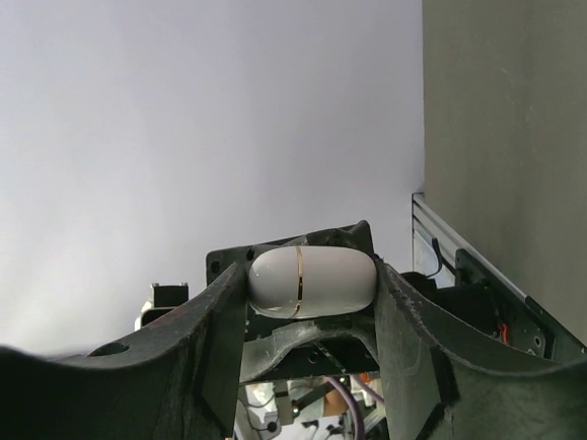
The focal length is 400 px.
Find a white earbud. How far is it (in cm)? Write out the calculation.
Location: (307, 281)
Opposite edges: (249, 281), (375, 281)
Size in pixels = 375 - 249 = 126 px
Actual size ≈ 4.1 cm
Distance from the camera = focal length · actual size / size in pixels = 400 · 4.1 / 126 = 13.0 cm
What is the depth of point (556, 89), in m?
0.326
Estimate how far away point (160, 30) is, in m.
0.598
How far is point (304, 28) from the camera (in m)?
0.618
